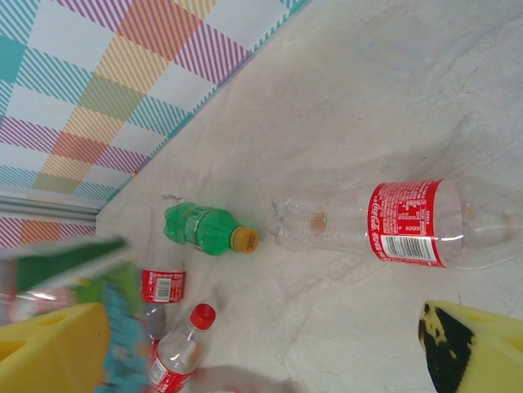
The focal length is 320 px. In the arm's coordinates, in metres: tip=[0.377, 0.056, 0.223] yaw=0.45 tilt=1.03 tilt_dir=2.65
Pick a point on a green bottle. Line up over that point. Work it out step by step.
Green bottle: pixel (200, 228)
Spot straight below the gripper: (465, 304)
Error right in the picture ≈ -0.259 m
Error up in the picture ≈ 0.091 m
Picture right, in the arm's axes = (cos(yaw), sin(yaw)) = (cos(0.45), sin(0.45)) = (0.900, 0.435)
Picture up, in the arm's axes = (-sin(yaw), cos(yaw)) = (-0.435, 0.900)
Move = error right × picture right + error up × picture up = -0.259 × (0.900, 0.435) + 0.091 × (-0.435, 0.900) = (-0.273, -0.031) m
Goal = tip + move = (0.377, 0.056) + (-0.273, -0.031) = (0.104, 0.025) m
Length of the move = √((-0.273)² + (-0.031)²) = 0.275 m
Already lined up (within 0.02 m)? 0.275 ≥ 0.02, so no
